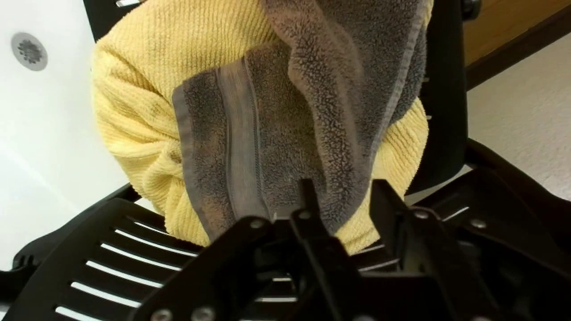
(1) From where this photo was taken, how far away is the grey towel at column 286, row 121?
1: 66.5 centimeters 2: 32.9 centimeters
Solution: 2
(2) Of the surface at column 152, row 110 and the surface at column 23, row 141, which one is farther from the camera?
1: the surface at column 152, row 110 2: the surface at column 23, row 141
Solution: 2
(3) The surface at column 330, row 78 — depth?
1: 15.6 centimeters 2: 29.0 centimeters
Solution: 2
